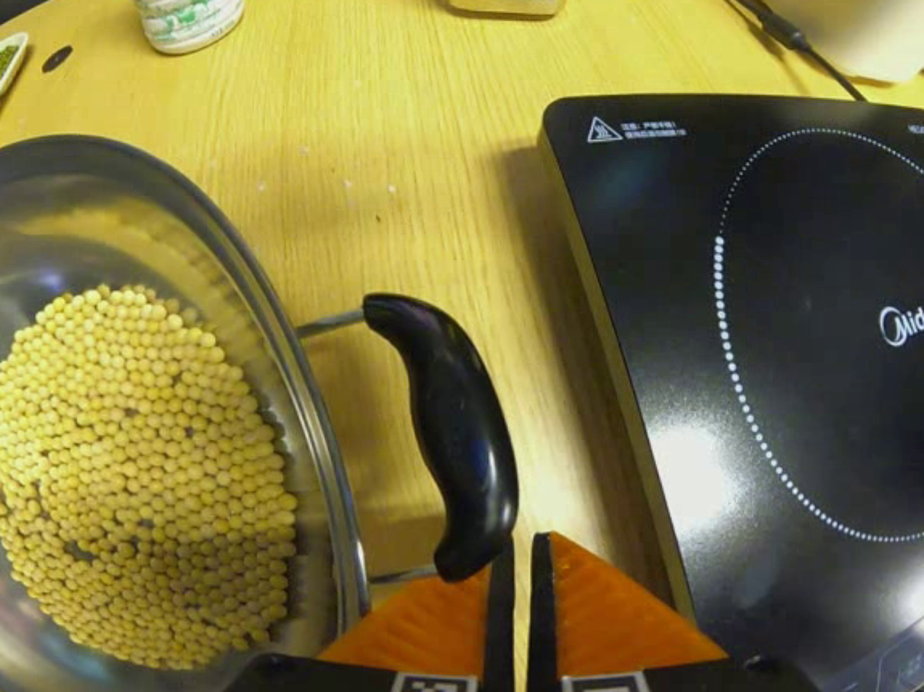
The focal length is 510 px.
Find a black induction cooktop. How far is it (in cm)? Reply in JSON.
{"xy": [797, 268], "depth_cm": 16.3}
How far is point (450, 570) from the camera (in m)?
0.11
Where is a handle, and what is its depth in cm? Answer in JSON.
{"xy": [455, 408], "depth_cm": 12.1}
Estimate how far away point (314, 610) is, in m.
0.14
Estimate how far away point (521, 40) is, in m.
0.26
